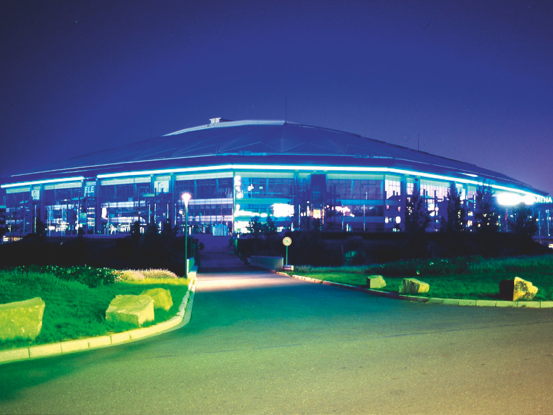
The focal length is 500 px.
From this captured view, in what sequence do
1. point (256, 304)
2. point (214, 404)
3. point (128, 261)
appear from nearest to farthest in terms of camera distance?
point (214, 404)
point (256, 304)
point (128, 261)

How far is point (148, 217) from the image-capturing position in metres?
78.2

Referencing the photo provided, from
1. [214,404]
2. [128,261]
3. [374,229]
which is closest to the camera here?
[214,404]

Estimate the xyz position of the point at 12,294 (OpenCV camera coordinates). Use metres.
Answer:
(-6.61, 2.19, 12.79)

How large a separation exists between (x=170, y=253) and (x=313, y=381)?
3152 centimetres

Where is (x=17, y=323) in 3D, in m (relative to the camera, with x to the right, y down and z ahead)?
(-4.32, 1.93, 8.52)

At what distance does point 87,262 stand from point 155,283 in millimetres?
12589

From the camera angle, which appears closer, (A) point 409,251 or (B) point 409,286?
(B) point 409,286

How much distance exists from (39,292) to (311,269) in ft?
58.0

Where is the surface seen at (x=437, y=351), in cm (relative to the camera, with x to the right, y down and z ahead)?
(245, 218, 758)

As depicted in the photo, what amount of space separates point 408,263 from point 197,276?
502 inches

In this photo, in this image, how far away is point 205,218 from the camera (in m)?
79.3

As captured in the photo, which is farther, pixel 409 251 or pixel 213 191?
pixel 213 191

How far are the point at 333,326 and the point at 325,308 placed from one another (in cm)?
306

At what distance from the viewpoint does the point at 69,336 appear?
8.76m

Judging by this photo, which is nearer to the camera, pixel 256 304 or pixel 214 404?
pixel 214 404

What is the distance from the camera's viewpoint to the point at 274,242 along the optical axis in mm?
46773

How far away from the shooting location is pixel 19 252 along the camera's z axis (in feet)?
101

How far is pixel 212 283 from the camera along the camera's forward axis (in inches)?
958

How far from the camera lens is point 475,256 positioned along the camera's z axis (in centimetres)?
2523

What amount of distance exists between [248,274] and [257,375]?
24.3 m

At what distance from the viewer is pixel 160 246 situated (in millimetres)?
35336

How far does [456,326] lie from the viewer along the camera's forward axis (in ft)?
32.3
